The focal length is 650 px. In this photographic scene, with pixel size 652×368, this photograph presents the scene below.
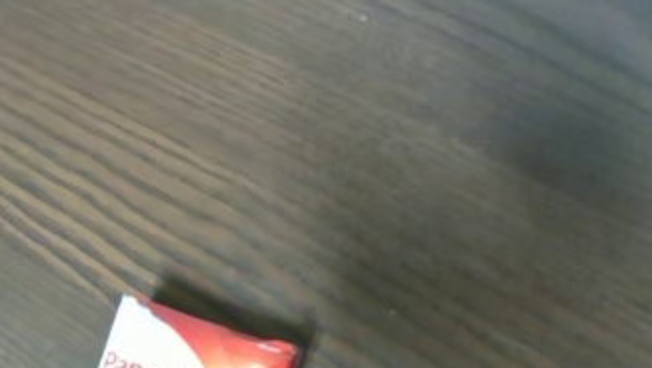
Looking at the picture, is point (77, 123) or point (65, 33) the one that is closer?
point (77, 123)

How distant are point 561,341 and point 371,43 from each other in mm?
164

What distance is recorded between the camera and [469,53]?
12.73 inches

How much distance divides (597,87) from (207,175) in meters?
0.186

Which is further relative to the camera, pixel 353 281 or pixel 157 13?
pixel 157 13

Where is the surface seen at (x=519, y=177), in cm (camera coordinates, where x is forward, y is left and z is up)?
(29.7, -8.5, 0.2)

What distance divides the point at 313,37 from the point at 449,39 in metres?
0.066

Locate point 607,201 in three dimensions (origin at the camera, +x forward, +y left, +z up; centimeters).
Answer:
(29.1, -12.2, -0.8)

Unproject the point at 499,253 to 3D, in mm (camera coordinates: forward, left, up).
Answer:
(282, -74, -30)

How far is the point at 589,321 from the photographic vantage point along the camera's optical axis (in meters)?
0.270

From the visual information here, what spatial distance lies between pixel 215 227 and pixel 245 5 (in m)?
0.120

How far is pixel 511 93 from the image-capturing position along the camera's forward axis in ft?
1.031

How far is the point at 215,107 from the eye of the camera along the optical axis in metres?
0.315

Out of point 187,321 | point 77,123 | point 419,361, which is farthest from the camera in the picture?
point 77,123

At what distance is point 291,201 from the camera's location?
0.294 metres

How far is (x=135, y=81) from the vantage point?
12.67 inches

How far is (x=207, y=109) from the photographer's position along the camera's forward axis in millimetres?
314

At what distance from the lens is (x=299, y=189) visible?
29.6 cm

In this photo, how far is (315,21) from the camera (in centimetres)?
33.3

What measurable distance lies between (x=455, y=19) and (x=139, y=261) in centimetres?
19.2

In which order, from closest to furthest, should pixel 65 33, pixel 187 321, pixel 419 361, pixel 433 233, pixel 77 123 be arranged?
pixel 187 321 < pixel 419 361 < pixel 433 233 < pixel 77 123 < pixel 65 33

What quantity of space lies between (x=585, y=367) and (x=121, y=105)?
0.240 meters

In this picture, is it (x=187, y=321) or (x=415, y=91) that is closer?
(x=187, y=321)
